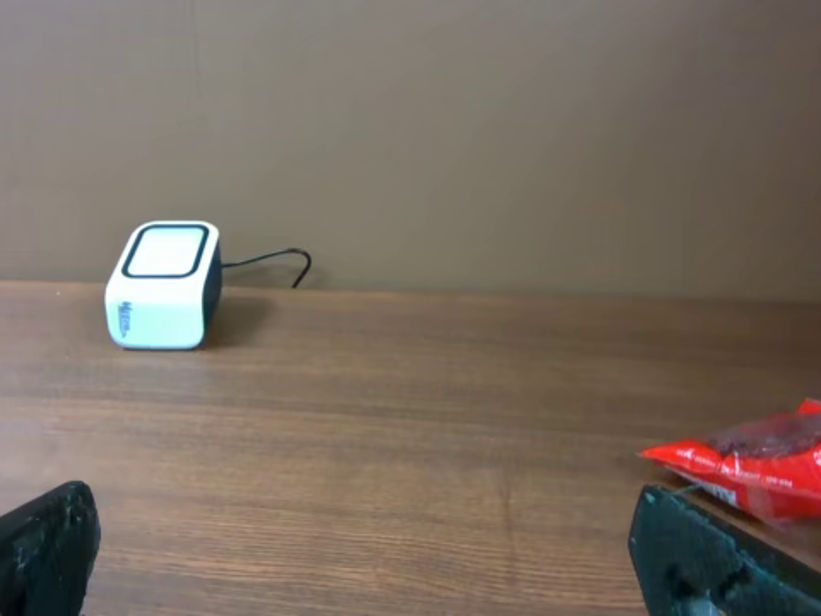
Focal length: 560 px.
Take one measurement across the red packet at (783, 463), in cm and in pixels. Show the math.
Real size ≈ 6.5 cm
Edges: (775, 414), (792, 519)
Size in pixels = √((792 - 775)² + (519 - 414)²) = 106 px
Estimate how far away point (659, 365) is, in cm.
48.6
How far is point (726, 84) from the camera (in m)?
0.52
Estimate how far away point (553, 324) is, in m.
0.56
